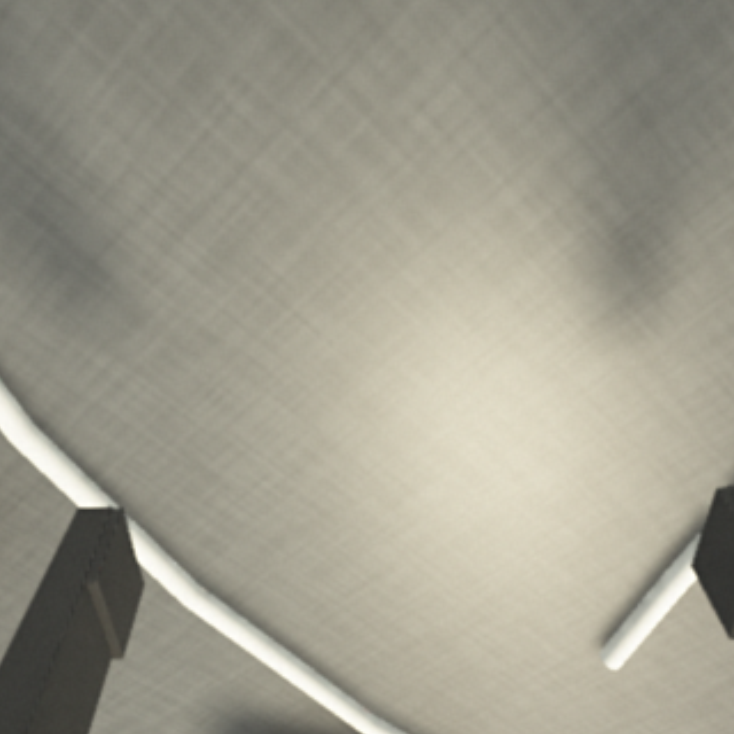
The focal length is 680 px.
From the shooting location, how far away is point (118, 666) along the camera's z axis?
0.695ft

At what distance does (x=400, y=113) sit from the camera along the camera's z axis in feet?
0.400

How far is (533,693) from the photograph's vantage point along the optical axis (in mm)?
220

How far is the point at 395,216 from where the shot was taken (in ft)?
0.436

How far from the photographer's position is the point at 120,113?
121mm

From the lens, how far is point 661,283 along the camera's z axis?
0.464 ft

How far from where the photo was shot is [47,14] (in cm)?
11.2
